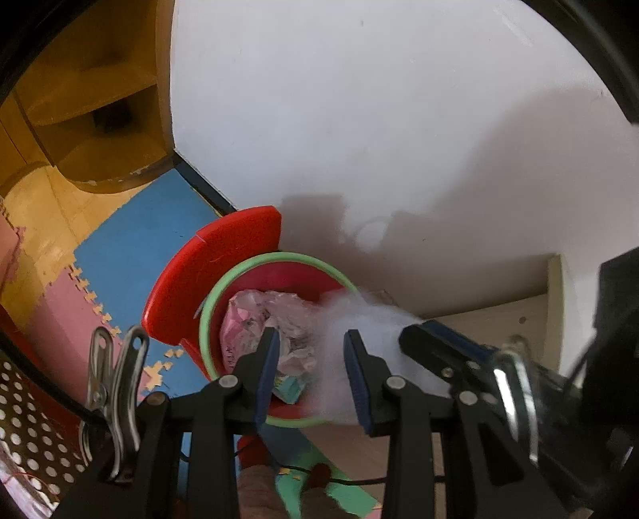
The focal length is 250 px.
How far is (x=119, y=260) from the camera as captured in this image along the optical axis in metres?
0.627

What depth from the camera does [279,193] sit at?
0.511 meters

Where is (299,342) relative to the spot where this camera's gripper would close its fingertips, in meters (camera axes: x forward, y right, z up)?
(0.229, -0.017, -0.072)

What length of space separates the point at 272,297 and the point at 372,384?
33.3cm

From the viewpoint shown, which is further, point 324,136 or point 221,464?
point 324,136

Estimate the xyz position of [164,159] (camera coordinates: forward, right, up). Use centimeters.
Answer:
(66.5, -50.0, 38.6)

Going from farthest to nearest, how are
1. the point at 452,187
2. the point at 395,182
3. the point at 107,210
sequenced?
the point at 107,210 → the point at 395,182 → the point at 452,187

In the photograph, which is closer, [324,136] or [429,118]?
[429,118]

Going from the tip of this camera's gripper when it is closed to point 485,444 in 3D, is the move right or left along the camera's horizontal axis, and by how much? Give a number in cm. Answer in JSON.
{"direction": "right", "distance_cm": 5.5}

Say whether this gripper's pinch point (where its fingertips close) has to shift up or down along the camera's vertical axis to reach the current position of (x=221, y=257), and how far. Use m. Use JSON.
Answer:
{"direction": "up", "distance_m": 0.056}

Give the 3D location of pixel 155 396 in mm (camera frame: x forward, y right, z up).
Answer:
(64, -53, -43)

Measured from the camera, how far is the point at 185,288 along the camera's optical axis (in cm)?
31.7

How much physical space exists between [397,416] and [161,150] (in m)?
0.919

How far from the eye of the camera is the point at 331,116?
0.969 feet

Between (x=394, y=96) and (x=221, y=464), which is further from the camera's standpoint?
(x=394, y=96)

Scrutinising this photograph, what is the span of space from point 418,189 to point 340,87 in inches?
6.84

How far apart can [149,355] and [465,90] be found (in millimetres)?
918

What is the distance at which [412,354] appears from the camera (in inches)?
4.53

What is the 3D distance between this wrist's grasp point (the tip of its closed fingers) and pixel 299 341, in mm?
239

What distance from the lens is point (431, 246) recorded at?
35.7 cm

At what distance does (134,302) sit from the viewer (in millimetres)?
624

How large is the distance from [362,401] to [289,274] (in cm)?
29.9

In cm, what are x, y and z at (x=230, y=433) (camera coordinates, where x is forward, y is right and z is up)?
(6.2, -2.5, -5.1)

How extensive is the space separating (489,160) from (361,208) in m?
0.232

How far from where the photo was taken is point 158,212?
704mm

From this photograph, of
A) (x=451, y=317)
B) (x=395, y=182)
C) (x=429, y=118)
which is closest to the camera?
(x=429, y=118)

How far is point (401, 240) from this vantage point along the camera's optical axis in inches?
15.46
